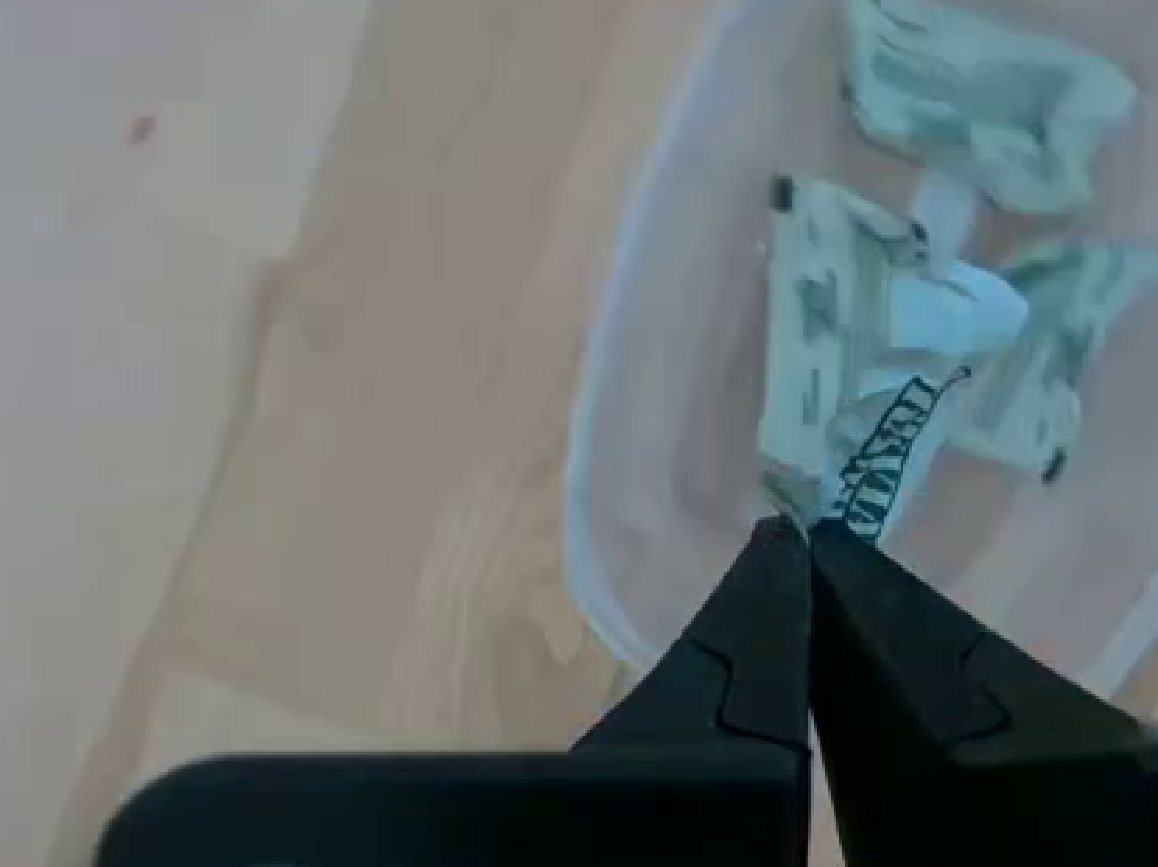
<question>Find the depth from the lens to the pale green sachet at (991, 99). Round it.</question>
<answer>Maybe 17 cm.</answer>
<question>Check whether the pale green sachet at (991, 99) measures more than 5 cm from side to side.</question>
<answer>No</answer>
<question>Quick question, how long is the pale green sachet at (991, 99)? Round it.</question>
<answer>I'd say 5 cm.</answer>
